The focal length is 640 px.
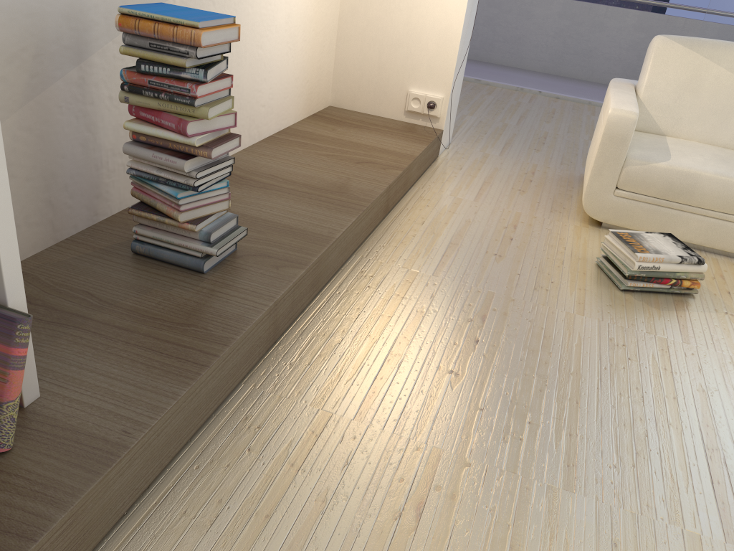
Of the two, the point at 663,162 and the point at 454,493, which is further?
the point at 663,162

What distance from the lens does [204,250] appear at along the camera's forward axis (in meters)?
1.83

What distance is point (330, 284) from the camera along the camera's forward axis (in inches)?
88.3

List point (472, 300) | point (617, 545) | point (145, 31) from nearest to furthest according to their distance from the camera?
1. point (617, 545)
2. point (145, 31)
3. point (472, 300)

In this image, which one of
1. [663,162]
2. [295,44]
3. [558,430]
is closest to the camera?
[558,430]

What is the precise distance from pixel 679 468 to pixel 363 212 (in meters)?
1.36

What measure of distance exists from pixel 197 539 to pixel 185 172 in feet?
3.13

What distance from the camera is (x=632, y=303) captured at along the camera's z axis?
2.41 meters

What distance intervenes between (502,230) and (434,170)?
78 cm

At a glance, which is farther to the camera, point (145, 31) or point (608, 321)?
point (608, 321)

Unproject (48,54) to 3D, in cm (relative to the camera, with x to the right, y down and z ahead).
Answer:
(-85, -59, 170)

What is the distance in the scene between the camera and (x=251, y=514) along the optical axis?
1.33 metres

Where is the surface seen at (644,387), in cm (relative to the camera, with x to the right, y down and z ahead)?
(84, 34, 193)

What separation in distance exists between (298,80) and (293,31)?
0.27 meters

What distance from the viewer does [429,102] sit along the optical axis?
11.9ft

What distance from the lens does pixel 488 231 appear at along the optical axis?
2852 mm

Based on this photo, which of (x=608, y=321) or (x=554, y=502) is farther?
(x=608, y=321)

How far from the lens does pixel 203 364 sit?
4.90ft

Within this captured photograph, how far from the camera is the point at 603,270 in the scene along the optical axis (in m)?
2.62

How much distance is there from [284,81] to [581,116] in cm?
307

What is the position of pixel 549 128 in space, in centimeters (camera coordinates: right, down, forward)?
(137, -110, 476)

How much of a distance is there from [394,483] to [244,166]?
1.67 meters

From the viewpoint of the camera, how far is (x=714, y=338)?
2.25 metres
